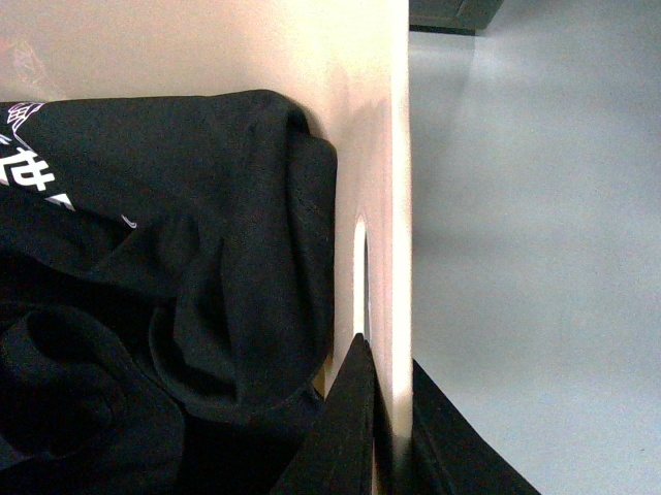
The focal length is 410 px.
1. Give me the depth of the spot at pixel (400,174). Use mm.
68 mm.
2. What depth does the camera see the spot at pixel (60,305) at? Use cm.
22.9 cm.
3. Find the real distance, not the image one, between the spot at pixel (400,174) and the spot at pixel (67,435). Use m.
0.239 m.
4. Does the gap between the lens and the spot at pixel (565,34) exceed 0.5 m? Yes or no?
No.
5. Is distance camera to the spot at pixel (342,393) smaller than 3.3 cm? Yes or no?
No.
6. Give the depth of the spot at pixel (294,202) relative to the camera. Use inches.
6.9 in.
